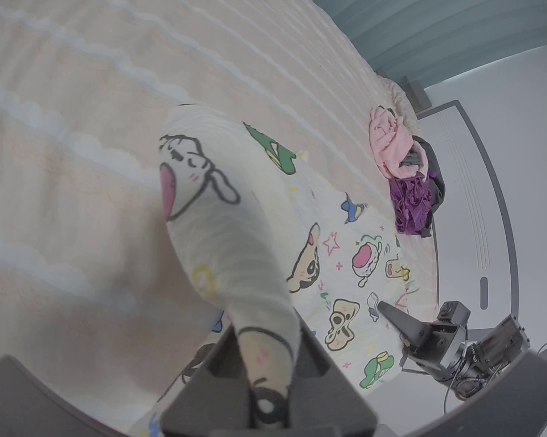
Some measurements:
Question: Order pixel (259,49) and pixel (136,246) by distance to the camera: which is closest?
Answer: It looks like pixel (136,246) is nearer.

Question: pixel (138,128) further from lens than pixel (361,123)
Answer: No.

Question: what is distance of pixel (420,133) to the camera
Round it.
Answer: Roughly 76 centimeters.

